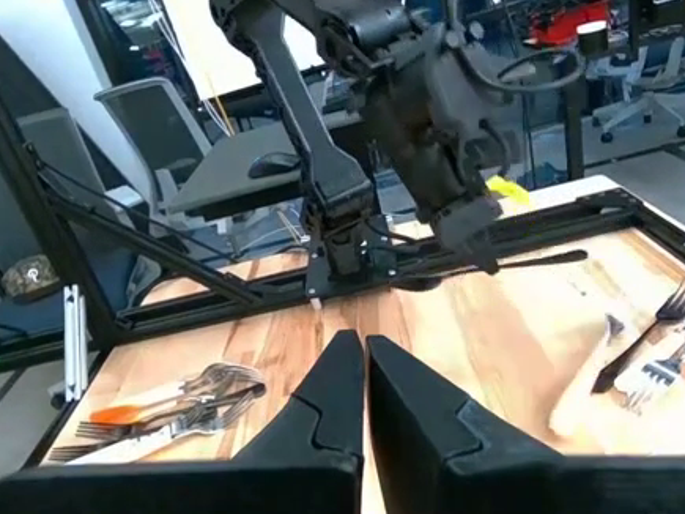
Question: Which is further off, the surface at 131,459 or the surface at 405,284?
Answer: surface at 405,284

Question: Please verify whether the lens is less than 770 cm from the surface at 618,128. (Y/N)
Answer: Y

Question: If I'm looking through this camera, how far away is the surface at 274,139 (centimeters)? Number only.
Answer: 137

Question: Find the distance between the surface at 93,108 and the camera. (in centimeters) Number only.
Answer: 323

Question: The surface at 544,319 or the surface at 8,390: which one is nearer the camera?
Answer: surface at 544,319

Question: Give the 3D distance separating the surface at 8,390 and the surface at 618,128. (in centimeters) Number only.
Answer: 381

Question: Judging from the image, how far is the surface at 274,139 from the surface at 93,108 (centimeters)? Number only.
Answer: 243

